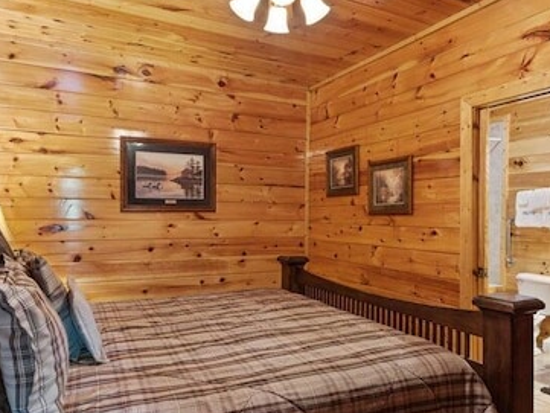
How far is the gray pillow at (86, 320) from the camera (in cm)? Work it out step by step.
Endpoints: (70, 278), (101, 363)
Actual size ≈ 33.9 cm
Size in the image = √((101 − 70)² + (363 − 278)²) = 90 px
Focal length ≈ 460 px
Distance from the camera = focal length × actual size ÷ size in the image = 460 × 33.9 ÷ 90 = 173.3 cm
